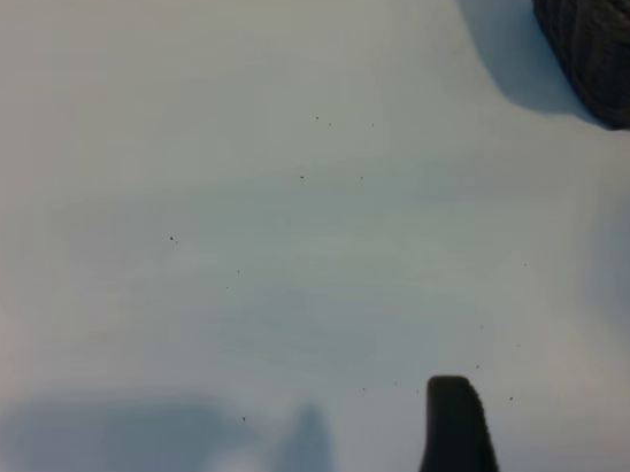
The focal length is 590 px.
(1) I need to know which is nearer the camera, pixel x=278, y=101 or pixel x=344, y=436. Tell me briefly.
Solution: pixel x=344, y=436
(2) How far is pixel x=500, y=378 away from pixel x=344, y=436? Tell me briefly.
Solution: Approximately 0.088 m.
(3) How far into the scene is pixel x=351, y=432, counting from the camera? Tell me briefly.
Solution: It's roughly 0.306 m from the lens.
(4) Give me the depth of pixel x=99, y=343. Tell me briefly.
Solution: Somewhere near 0.330 m.
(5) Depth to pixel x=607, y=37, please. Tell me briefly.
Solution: 0.318 m.
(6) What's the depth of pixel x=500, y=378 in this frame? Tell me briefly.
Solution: Maybe 0.316 m.
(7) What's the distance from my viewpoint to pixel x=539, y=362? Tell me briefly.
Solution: Estimated at 0.319 m.
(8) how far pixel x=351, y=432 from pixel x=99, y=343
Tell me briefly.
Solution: It's about 0.143 m.
